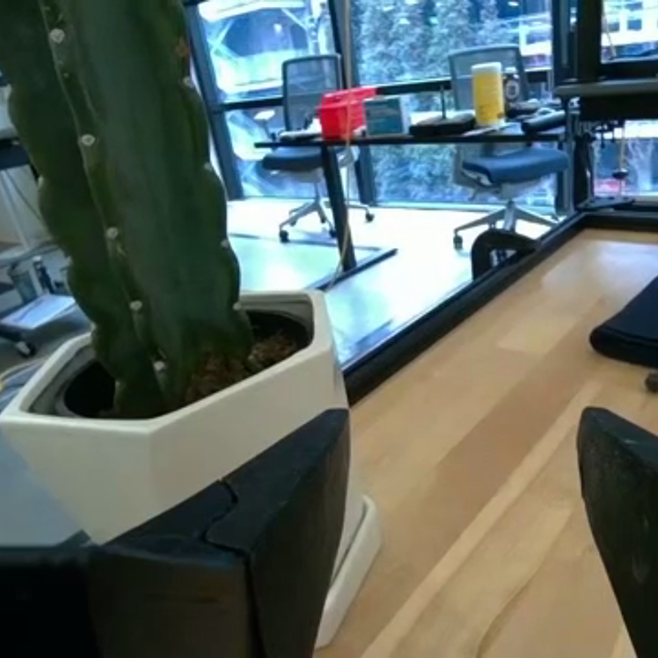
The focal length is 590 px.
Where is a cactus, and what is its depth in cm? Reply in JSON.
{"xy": [90, 55], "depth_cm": 19.3}
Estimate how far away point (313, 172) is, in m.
3.185
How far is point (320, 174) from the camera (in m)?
3.221
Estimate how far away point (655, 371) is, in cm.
45.7
